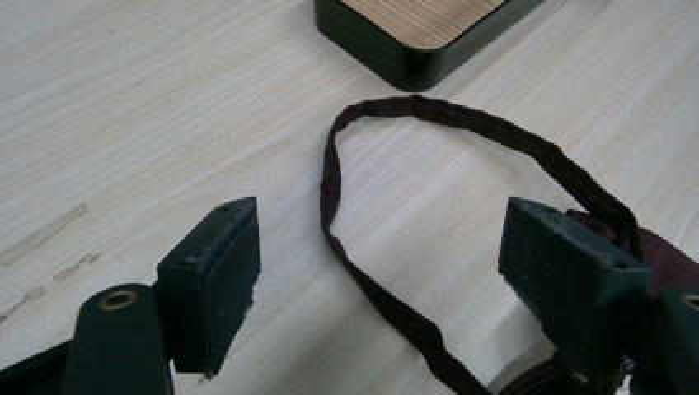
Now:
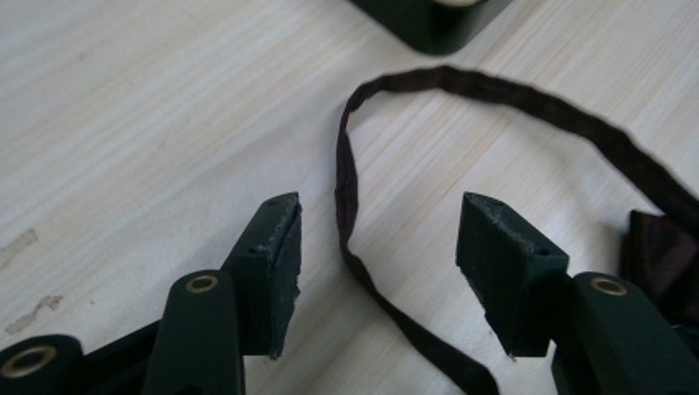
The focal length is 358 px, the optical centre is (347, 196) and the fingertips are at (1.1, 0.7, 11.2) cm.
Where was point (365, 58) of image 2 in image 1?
[355, 91]
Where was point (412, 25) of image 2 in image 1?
[392, 66]
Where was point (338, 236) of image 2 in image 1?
[321, 221]
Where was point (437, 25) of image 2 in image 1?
[411, 66]
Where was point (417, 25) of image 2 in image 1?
[396, 67]
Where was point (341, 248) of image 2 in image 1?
[324, 231]
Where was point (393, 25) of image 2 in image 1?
[378, 68]
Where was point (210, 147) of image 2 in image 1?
[227, 151]
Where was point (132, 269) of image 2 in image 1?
[156, 237]
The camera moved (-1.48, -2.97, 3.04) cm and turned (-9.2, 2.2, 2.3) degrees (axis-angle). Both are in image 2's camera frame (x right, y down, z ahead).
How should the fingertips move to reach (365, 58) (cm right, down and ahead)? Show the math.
In image 1: (355, 91)
Lens distortion: small
With the camera's turn undone = (355, 91) rotated by (9.2, -2.2, -2.3) degrees = (336, 25)
Shift in y = 25 - 58 = -33 px
Pixels from centre = 25 - 196 = -171 px
Depth = (focal length * move down - pixels from centre * move ahead) / shift = (358 * (-2.97) - (-171) * 3.04) / (-33) = (-1063.26 - (-519.84)) / (-33) = -543.42 / (-33) = 16.5 cm
Right of the camera = (x - centre x) * depth / focal length = (365 - 347) * 16.5 / 358 = 0.8 cm
Down from the camera = (y - centre y) * depth / focal length = (58 - 196) * 16.5 / 358 = -6.4 cm
Offset = (right, down, depth) - fingertips = (0.8, -6.4, 16.5) - (1.1, 0.7, 11.2) = (-0.3, -7.1, 5.3) cm
Between the fingers? no
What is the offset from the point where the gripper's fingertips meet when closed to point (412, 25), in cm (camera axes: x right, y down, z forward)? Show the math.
In image 1: (392, 66)
Lens distortion: small
With the camera's turn undone = (392, 66) rotated by (9.2, -2.2, -2.3) degrees = (374, -5)
Shift in x = 374 - 412 = -38 px
Pixels from centre = 374 - 347 = 27 px
Depth = (focal length * move right - pixels from centre * move ahead) / shift = (358 * (-1.48) - 27 * 3.04) / (-38) = (-529.84 - 82.08) / (-38) = -611.92 / (-38) = 16.1 cm
Right of the camera = (x - centre x) * depth / focal length = (412 - 347) * 16.1 / 358 = 2.9 cm
Down from the camera = (y - centre y) * depth / focal length = (25 - 196) * 16.1 / 358 = -7.7 cm
Offset = (right, down, depth) - fingertips = (2.9, -7.7, 16.1) - (1.1, 0.7, 11.2) = (1.8, -8.4, 4.9) cm
Between the fingers? no
